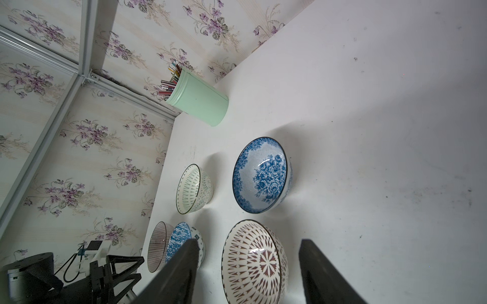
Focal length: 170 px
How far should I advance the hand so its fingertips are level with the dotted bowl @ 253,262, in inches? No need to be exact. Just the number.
4
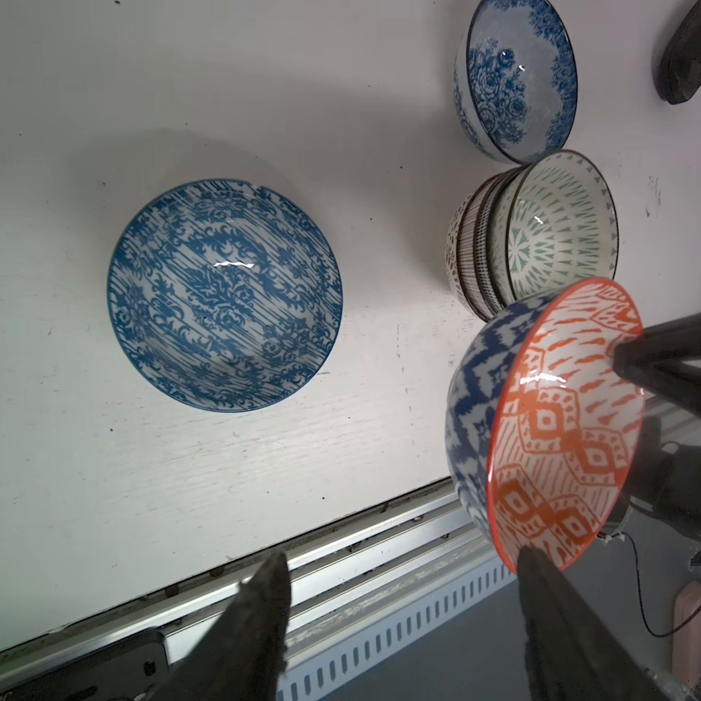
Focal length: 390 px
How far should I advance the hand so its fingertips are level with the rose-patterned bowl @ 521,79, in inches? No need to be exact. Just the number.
14
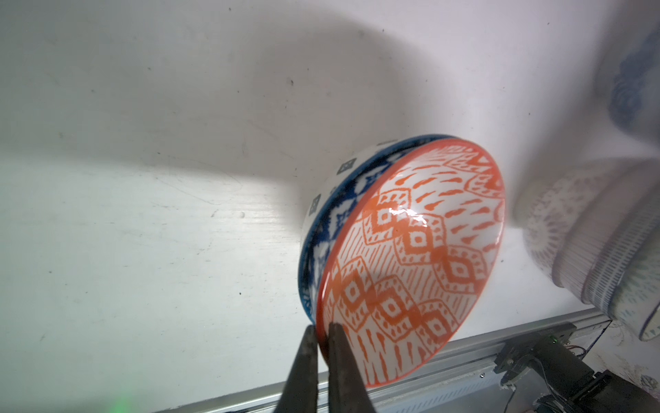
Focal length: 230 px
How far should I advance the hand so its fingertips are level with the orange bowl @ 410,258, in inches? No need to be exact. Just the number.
2
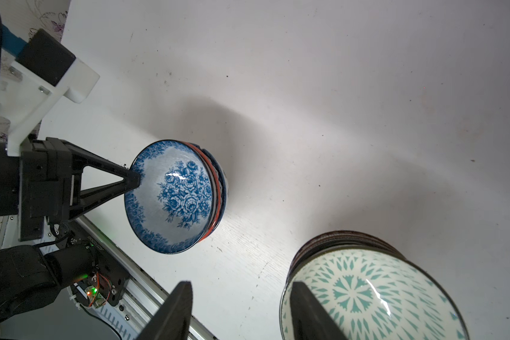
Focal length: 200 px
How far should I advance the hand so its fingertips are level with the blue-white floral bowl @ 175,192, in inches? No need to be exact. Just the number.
7
